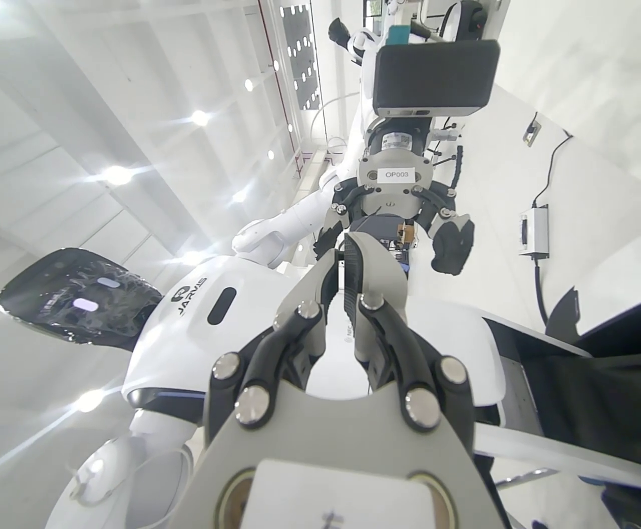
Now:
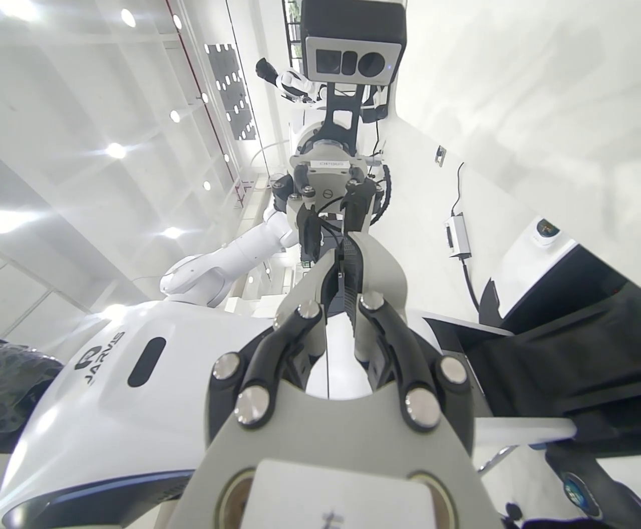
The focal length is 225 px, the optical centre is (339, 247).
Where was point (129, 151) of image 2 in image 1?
[210, 118]
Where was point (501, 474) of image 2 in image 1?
[533, 493]
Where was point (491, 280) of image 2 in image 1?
[573, 289]
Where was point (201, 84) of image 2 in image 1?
[273, 51]
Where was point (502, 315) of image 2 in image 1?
[579, 332]
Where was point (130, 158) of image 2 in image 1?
[210, 125]
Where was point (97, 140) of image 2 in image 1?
[186, 107]
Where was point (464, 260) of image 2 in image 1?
[539, 261]
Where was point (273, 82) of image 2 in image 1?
[345, 45]
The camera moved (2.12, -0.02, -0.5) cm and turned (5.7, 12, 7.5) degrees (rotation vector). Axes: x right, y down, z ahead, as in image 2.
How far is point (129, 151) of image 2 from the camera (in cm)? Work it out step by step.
Match in image 1: (210, 118)
Lens distortion: small
With the camera's turn undone = (210, 118) rotated by (-5.7, -12, -7.5) degrees = (130, 151)
Parallax in x = 130 − 129 = 1 px, too small to triangulate
Estimated depth ≈ 428.5 cm
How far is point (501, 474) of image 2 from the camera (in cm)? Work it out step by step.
Match in image 1: (533, 493)
Lens distortion: small
With the camera's turn undone = (533, 493) rotated by (-5.7, -12, -7.5) degrees = (506, 477)
Parallax in x = 506 − 501 = 5 px, too small to triangulate
Estimated depth ≈ 99.8 cm
